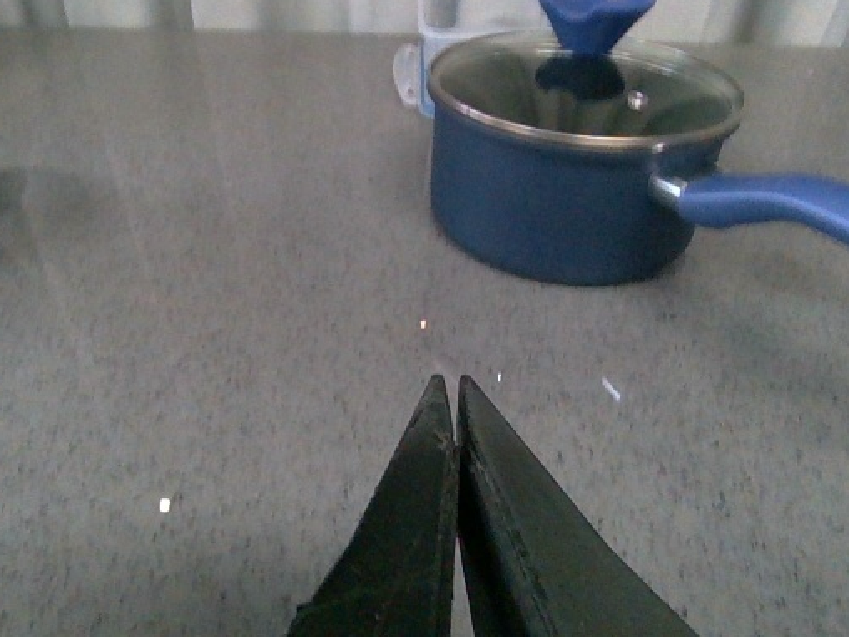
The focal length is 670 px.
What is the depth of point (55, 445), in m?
0.270
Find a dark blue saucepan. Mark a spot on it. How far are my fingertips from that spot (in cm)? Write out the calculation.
Where the fingertips would meet: pixel (430, 393), depth ≈ 10.0 cm
Dark blue saucepan: pixel (572, 176), depth ≈ 31.9 cm
Forward = object depth − fingertip depth = 31.9 − 10.0 = 21.9 cm
Right of the fingertips ≈ 8.5 cm
Down from the fingertips ≈ -5.5 cm
Total distance = √(forward² + right² + down²) = √(21.9² + 8.5² + (-5.5)²) = 24.1 cm
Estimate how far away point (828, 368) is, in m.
0.309
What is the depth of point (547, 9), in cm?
35.2
